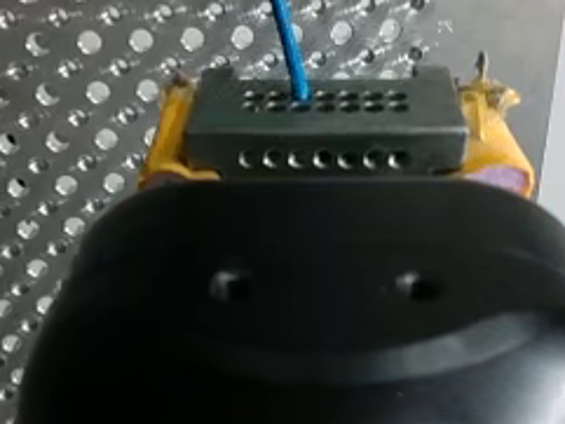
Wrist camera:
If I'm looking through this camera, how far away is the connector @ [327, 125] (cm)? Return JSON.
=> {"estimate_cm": 11.7}
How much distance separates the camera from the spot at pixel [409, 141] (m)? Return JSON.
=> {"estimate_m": 0.116}
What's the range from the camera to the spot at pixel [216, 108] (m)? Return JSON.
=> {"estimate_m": 0.124}
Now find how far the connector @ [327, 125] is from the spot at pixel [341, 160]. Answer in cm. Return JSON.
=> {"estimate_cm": 0.6}
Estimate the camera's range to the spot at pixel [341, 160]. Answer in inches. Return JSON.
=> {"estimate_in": 4.7}
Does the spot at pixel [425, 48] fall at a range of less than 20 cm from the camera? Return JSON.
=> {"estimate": false}
